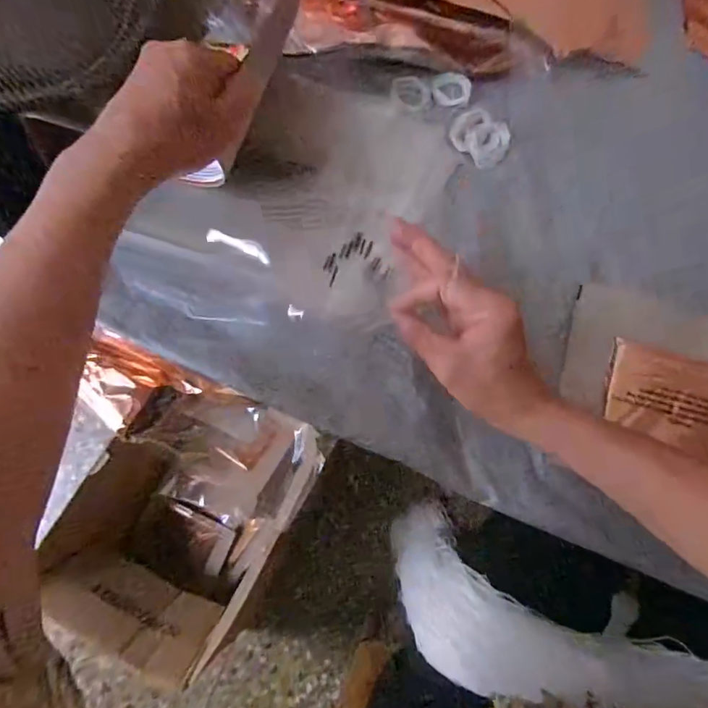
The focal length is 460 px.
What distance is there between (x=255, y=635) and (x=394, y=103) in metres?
1.04

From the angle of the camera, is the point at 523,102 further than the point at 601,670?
Yes

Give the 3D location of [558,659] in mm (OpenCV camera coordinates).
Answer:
(183, 270, 398)

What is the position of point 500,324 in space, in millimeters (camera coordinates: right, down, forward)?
(99, -20, 296)

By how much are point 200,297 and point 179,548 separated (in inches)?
28.89

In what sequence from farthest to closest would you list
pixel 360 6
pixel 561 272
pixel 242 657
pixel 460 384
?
1. pixel 242 657
2. pixel 360 6
3. pixel 561 272
4. pixel 460 384

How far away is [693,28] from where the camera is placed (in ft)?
1.46

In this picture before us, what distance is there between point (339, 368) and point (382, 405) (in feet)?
0.15

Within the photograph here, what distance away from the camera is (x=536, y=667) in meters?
0.40

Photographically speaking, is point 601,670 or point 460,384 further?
point 601,670

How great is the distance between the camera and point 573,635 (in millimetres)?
407

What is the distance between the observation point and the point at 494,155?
1.397 ft

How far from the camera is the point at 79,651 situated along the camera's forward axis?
1.03 meters

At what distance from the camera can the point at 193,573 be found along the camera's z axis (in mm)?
955

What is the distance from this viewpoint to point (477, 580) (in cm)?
45.1

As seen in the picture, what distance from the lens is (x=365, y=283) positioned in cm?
40.5

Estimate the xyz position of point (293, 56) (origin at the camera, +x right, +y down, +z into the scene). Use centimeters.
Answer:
(-5.5, -28.5, 43.6)

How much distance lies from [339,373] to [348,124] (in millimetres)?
248

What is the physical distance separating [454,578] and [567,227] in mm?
365

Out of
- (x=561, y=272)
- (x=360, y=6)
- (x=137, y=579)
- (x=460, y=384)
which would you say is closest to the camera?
(x=460, y=384)

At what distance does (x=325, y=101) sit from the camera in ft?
1.46

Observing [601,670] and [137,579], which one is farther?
[137,579]

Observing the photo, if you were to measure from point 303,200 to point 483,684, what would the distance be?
45.9cm
